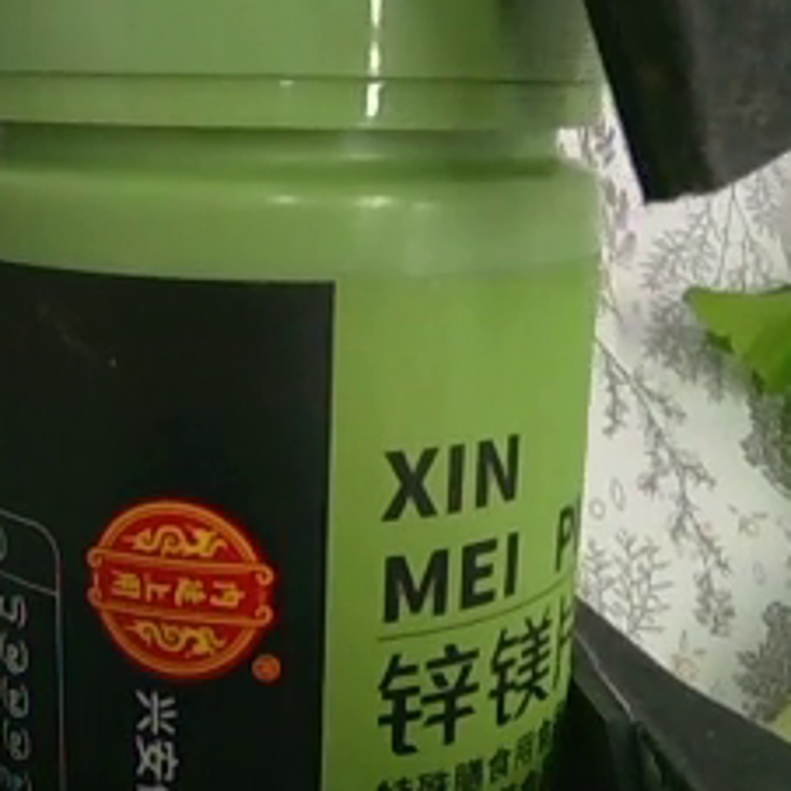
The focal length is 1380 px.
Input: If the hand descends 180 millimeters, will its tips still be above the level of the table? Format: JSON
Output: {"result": true}
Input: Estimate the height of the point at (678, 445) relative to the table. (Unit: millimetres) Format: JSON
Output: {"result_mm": 0}
